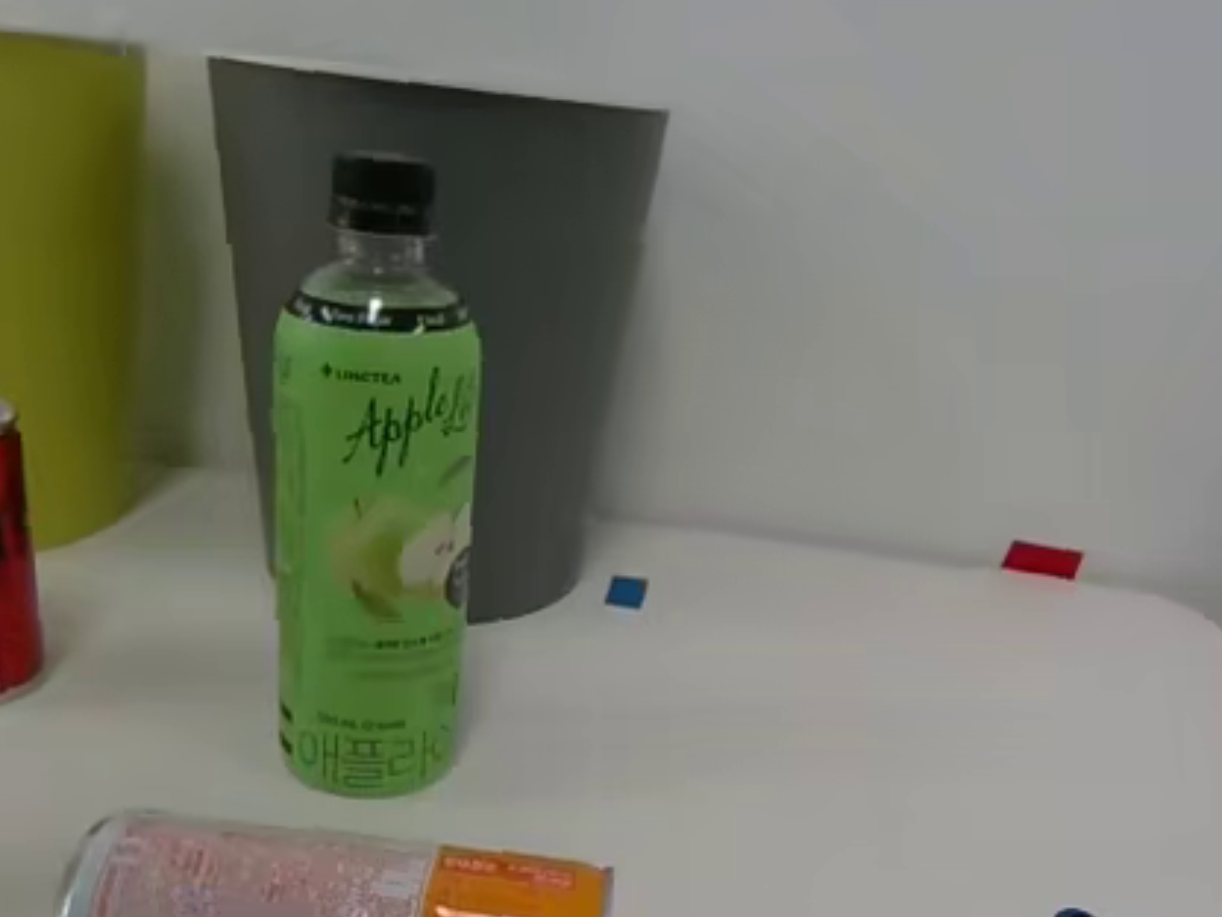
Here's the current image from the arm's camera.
Q1. Based on the image, is the green bottle more than 3 in across? Answer yes or no.
A1. no

Q2. camera frame: the location of the gray bin seen at column 541, row 224 relative to the green bottle seen at column 377, row 380, as left/right, up/down, forward/back distances? (Unit: inches) Roughly is fine. Positive means right and up and forward.
A2. [1, 3, 5]

